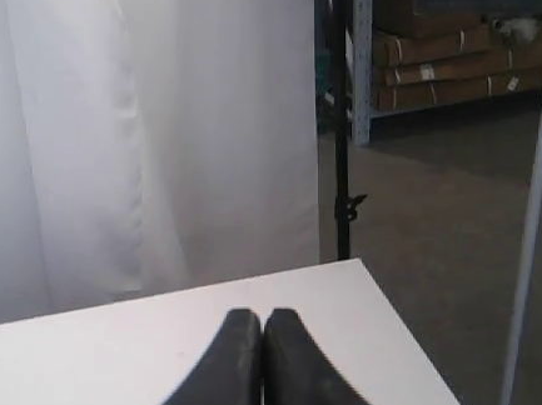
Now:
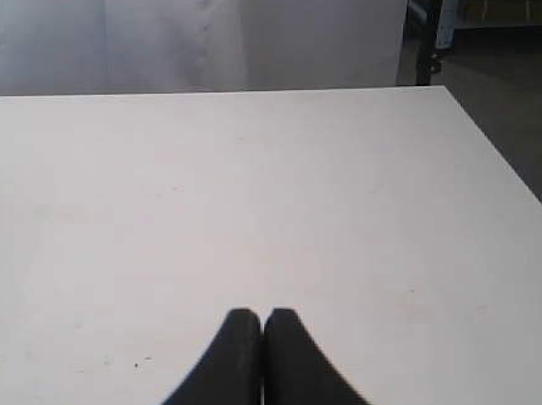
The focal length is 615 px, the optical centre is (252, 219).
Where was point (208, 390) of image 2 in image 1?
on the gripper
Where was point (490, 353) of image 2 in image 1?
out of view
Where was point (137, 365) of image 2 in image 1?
out of view
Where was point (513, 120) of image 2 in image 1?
[438, 201]
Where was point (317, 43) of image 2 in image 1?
[243, 209]
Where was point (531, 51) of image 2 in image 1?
[443, 129]
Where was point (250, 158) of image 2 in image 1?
hidden
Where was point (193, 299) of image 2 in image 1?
out of view
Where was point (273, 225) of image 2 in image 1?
out of view
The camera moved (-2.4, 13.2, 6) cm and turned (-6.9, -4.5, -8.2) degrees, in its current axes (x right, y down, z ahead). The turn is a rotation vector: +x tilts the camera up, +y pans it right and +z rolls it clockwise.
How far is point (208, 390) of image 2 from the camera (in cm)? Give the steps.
Same point in image 1: it moves with the camera, so can't triangulate
Depth by eye ≈ 8.5 cm
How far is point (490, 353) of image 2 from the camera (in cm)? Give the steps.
Same point in image 1: out of view, so can't triangulate
Depth by eye ≈ 36.6 cm
